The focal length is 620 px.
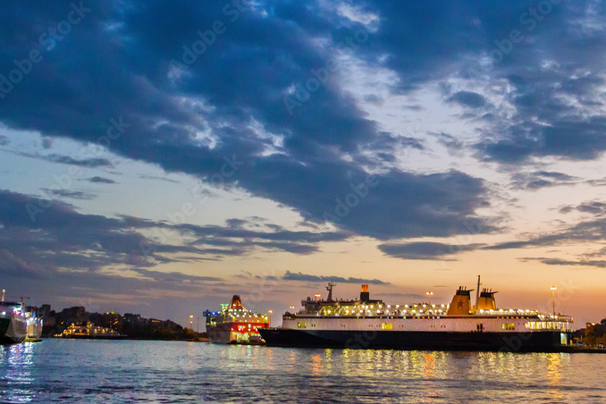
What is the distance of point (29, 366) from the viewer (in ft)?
211

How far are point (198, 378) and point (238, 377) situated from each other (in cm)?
346

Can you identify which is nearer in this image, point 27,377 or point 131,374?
point 27,377

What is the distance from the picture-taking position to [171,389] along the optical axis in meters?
42.4

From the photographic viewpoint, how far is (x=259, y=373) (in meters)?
61.3

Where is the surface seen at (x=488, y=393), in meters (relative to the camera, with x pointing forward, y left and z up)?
(41.32, -12.07, -12.55)

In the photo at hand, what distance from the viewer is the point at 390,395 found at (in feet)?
127

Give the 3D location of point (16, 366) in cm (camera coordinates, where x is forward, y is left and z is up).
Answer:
(6504, 3054, -1753)

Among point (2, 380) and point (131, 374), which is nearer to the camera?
point (2, 380)

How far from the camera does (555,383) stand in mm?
51821

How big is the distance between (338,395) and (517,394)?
12.2 metres

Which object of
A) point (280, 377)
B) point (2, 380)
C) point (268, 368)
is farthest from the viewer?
point (268, 368)

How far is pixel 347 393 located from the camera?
39.5 m

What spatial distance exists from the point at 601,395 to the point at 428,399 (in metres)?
13.5

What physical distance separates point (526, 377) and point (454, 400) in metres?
26.2

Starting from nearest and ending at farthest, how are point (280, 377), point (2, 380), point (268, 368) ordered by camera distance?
point (2, 380), point (280, 377), point (268, 368)

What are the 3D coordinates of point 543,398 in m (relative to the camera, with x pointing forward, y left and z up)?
(39.30, -14.86, -12.17)

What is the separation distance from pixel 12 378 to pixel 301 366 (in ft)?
110

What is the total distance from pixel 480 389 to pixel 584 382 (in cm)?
1468

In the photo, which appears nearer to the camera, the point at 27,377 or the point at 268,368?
the point at 27,377

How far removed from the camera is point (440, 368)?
71807 mm

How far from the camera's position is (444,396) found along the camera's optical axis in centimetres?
3872

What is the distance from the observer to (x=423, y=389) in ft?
143
